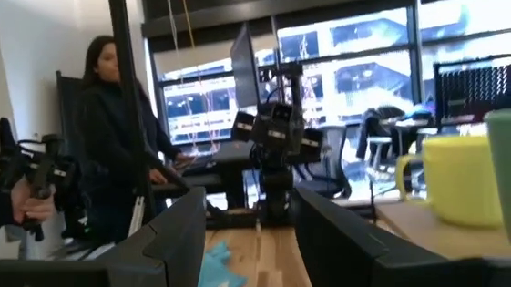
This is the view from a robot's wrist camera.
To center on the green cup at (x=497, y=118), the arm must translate right.
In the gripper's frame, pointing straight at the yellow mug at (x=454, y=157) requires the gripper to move down.
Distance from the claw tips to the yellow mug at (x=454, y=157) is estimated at 11.9 inches.
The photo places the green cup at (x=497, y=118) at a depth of 9.0 inches.
